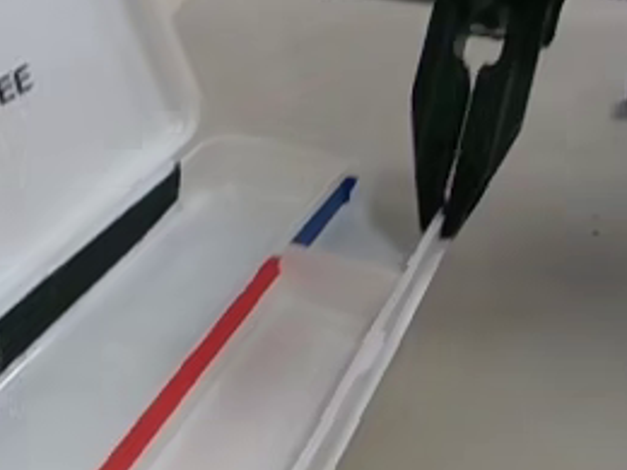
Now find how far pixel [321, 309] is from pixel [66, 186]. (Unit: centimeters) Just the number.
9.0
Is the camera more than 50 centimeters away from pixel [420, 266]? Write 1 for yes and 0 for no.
0
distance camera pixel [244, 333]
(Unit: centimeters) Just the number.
26.4
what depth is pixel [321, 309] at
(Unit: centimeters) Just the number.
27.5
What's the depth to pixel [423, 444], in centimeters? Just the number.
23.0
